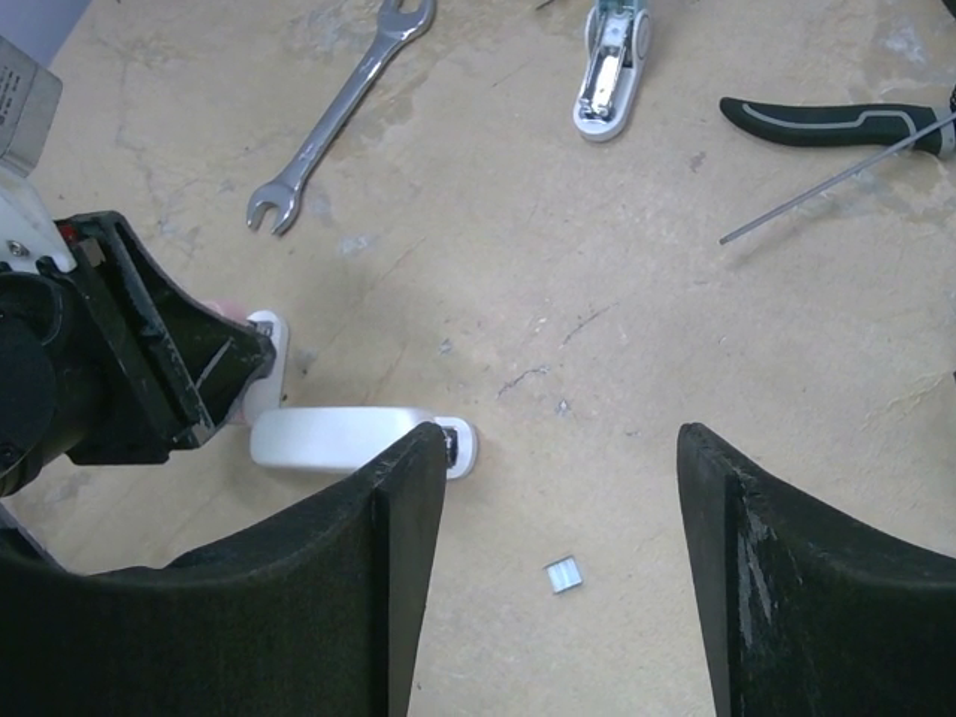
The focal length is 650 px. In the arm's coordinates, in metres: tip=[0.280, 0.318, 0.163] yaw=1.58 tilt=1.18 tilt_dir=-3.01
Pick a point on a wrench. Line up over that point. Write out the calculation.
Wrench: at (404, 30)
Where the gripper would land: (663, 488)
Error right in the picture: about -0.140 m
Error up in the picture: about 0.268 m
Picture right, in the arm's axes = (cos(yaw), sin(yaw)) = (cos(1.58), sin(1.58)) = (-0.009, 1.000)
Picture up, in the arm's axes = (-sin(yaw), cos(yaw)) = (-1.000, -0.009)
Move = error right * picture right + error up * picture up = -0.140 * (-0.009, 1.000) + 0.268 * (-1.000, -0.009) = (-0.267, -0.142) m
New position = tip + move = (0.280, 0.318) + (-0.267, -0.142) = (0.013, 0.176) m
Length of the move = sqrt((-0.267)^2 + (-0.142)^2) = 0.302 m
Lined up already (within 0.02 m)? 0.302 >= 0.02, so no
